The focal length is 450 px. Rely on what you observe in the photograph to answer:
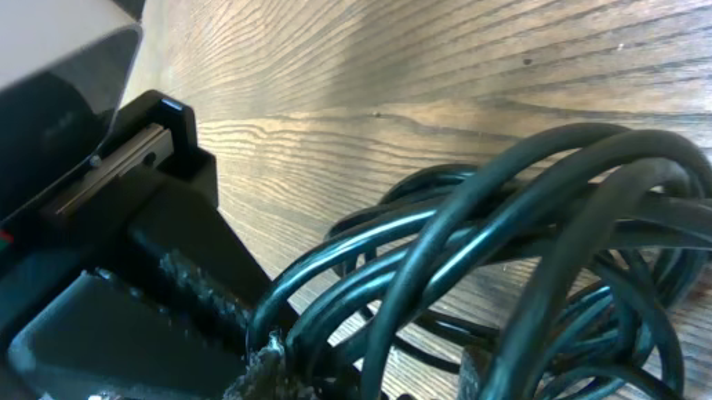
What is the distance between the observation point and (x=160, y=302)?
11.3 centimetres

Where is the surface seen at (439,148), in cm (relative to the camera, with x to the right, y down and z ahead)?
(3.9, -2.4, 20.6)

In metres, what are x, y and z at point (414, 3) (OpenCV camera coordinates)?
(0.029, -0.098, 0.221)

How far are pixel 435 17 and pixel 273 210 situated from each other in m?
0.216

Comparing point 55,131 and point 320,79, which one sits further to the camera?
point 320,79

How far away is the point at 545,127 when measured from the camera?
15.8 cm

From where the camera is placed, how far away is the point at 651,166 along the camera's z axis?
67 millimetres

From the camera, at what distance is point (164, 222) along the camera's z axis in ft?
0.361

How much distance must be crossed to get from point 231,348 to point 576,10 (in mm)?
151

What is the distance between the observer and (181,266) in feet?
0.346

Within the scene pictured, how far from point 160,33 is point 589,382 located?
873mm

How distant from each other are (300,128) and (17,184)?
10.12 inches

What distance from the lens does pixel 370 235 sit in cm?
8.1

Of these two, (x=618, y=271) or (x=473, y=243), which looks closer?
(x=473, y=243)

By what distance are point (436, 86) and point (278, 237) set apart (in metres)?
0.206

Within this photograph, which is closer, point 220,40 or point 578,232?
point 578,232

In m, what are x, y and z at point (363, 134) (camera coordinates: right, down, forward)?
(0.005, -0.038, 0.260)

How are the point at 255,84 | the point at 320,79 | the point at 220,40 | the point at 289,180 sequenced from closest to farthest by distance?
the point at 320,79 < the point at 289,180 < the point at 255,84 < the point at 220,40

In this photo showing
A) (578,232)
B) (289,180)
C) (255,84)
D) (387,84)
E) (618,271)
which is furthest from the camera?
(255,84)

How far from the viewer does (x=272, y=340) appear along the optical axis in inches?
4.07

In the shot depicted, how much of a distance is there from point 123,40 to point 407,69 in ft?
0.583

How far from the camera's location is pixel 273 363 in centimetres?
8.0

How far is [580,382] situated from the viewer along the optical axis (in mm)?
134
